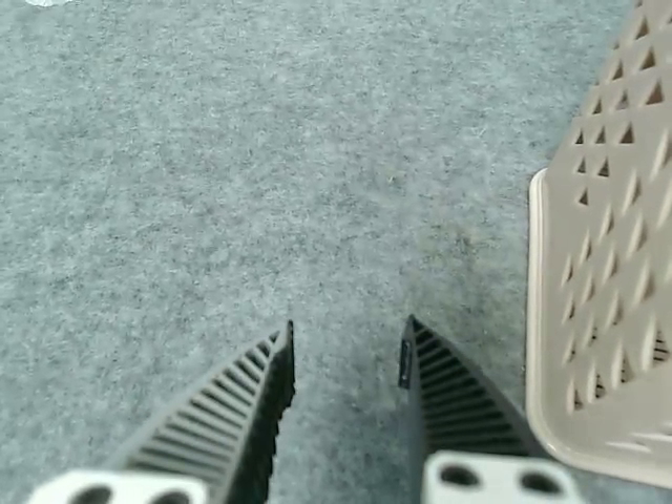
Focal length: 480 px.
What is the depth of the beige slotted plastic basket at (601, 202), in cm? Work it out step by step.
Actual span ≈ 12.6 cm
Edge pixels: (599, 79), (599, 471)
Apparent span = 471 - 79 = 392 px
Depth = focal length · actual span / apparent span = 480 · 12.6 / 392 = 15.4 cm
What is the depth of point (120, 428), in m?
0.158
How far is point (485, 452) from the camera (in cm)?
8.0
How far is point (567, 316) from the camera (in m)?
0.157
